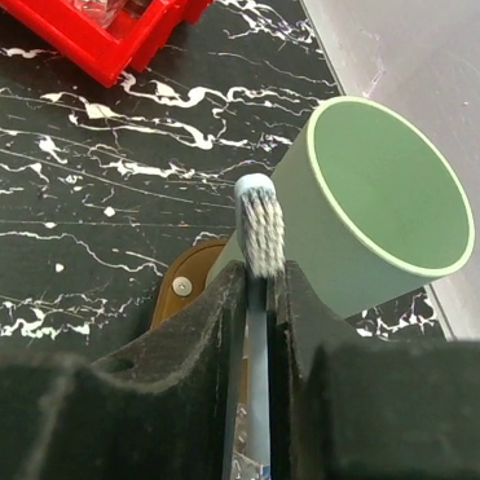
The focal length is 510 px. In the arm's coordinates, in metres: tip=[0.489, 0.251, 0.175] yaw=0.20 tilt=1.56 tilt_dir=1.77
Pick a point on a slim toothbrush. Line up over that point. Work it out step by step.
Slim toothbrush: pixel (260, 224)
Going straight down, the gripper lands at: (102, 412)
Gap right in the image ≈ -0.015 m, after correcting for the viewing angle (in raw pixels, the point is right of the landing spot)
Gap up in the image ≈ -0.007 m, after correcting for the viewing angle (in raw pixels, the point is above the landing spot)
Image right, in the arm's axes = (cos(yaw), sin(yaw)) = (cos(0.20), sin(0.20)) = (0.980, 0.199)
Image up, in the arm's axes = (-sin(yaw), cos(yaw)) = (-0.199, 0.980)
Move = gap right × image right + gap up × image up = -0.015 × (0.980, 0.199) + (-0.007) × (-0.199, 0.980) = (-0.013, -0.010) m
Target = tip + move = (0.489, 0.251) + (-0.013, -0.010) = (0.476, 0.241) m
Length of the move = √((-0.013)² + (-0.010)²) = 0.016 m
Lined up before moving (within 0.02 m)? 0.016 < 0.02, so yes
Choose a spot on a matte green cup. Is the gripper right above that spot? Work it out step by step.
Matte green cup: pixel (375, 205)
Going straight down, the gripper lands at: (102, 412)
Gap right in the image ≈ 0.084 m
Gap up in the image ≈ 0.082 m
Image right, in the arm's axes = (cos(yaw), sin(yaw)) = (cos(0.20), sin(0.20)) = (0.980, 0.199)
Image up, in the arm's axes = (-sin(yaw), cos(yaw)) = (-0.199, 0.980)
Move = gap right × image right + gap up × image up = 0.084 × (0.980, 0.199) + 0.082 × (-0.199, 0.980) = (0.066, 0.097) m
Target = tip + move = (0.489, 0.251) + (0.066, 0.097) = (0.555, 0.348) m
Length of the move = √(0.066² + 0.097²) = 0.117 m
Lined up (within 0.02 m)? 0.117 ≥ 0.02, so no
